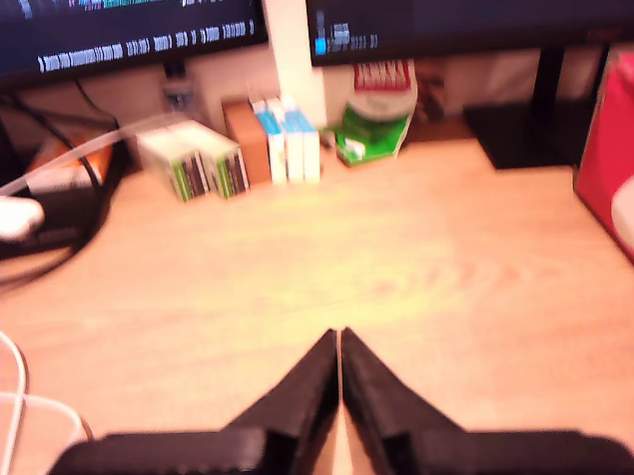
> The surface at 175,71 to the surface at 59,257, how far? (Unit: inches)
Around 10.3 inches
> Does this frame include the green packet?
Yes
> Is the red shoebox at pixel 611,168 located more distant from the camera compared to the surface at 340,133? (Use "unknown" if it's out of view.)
No
